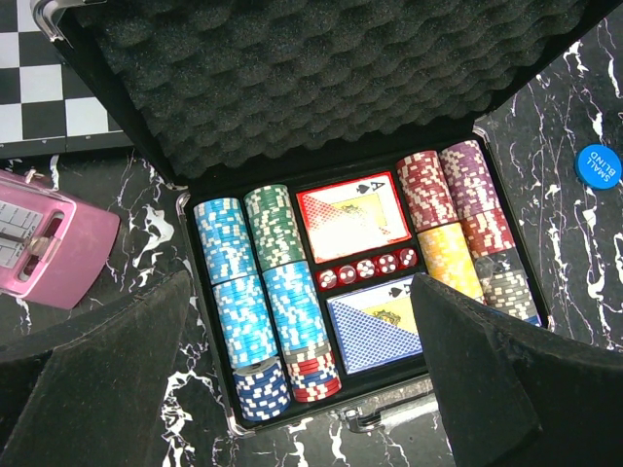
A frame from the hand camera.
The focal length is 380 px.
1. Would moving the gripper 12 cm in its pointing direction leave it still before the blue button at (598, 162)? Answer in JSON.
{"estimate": true}
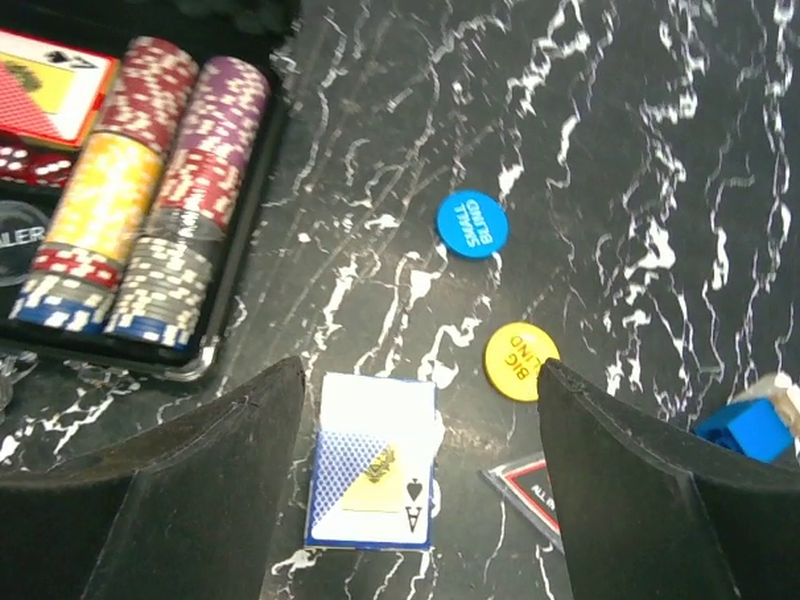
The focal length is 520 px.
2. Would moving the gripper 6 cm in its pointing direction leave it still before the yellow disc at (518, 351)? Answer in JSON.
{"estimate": true}
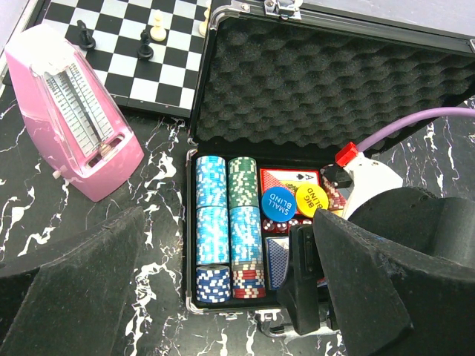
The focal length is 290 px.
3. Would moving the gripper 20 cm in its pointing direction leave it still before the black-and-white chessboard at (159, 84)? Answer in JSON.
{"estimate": true}
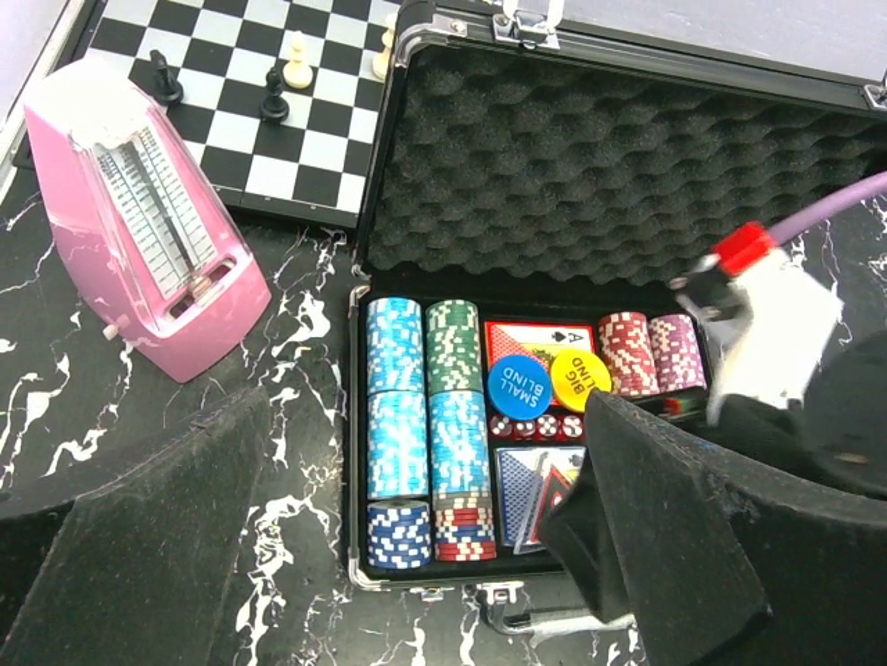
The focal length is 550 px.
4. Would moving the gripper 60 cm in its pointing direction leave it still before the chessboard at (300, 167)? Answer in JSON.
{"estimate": false}
